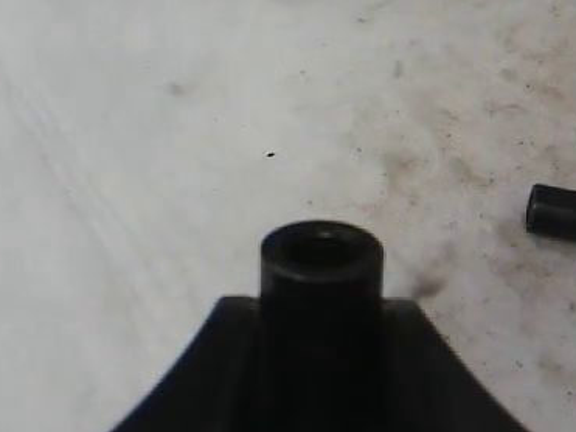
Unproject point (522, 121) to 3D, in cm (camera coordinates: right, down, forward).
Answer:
(9.2, -3.7, 29.9)

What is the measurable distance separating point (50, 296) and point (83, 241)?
0.02 meters

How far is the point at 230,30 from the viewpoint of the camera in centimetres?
33.5

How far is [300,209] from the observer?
0.960 ft

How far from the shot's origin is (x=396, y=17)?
0.33 meters

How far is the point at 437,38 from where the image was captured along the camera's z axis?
321mm

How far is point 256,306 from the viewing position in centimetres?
11.2

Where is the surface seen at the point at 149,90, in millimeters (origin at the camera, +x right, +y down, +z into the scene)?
(-59, -53, 325)

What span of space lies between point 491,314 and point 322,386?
0.17m

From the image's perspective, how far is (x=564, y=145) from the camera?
0.29 m

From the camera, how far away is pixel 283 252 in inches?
4.30

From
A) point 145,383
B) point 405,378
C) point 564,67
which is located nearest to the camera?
point 405,378

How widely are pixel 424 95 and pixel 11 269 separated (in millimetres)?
174

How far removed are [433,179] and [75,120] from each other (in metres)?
0.15

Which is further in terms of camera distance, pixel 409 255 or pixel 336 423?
pixel 409 255

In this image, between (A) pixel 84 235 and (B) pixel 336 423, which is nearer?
(B) pixel 336 423

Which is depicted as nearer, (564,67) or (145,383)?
(145,383)

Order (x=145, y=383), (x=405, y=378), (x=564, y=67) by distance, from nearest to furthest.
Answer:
(x=405, y=378) → (x=145, y=383) → (x=564, y=67)

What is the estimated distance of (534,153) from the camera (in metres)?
0.29

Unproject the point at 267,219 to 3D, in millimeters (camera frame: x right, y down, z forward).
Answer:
(-8, 1, 292)

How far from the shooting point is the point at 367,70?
0.32 metres

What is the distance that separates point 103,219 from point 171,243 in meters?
0.03

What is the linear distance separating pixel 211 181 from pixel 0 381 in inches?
4.02
